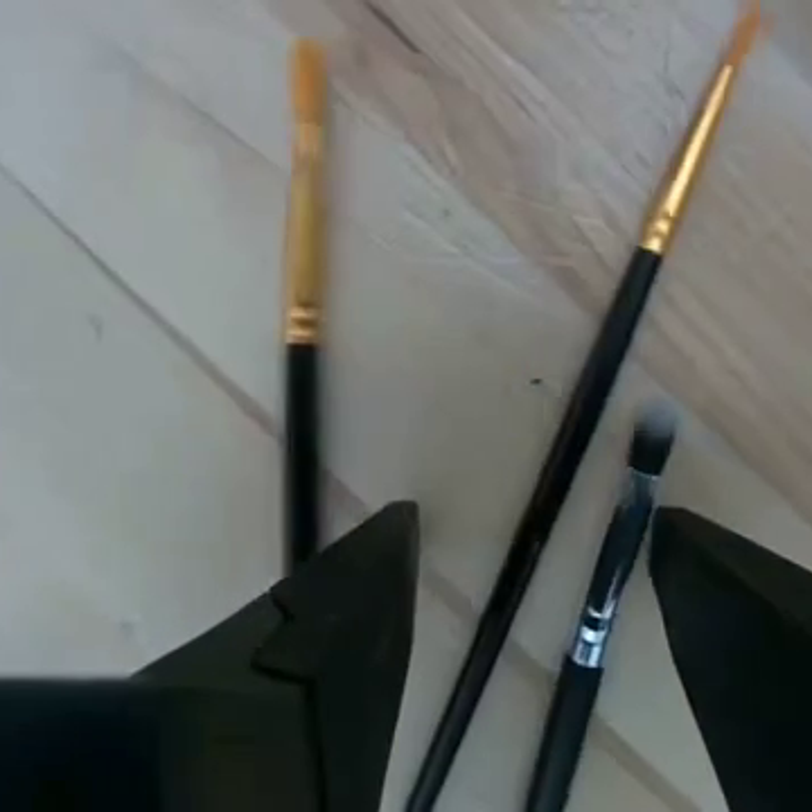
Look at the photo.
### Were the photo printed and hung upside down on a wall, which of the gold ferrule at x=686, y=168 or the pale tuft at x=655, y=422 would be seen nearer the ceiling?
the pale tuft

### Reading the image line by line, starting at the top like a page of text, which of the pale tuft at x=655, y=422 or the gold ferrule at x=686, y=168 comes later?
the pale tuft

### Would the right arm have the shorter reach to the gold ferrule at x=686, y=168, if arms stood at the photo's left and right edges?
yes

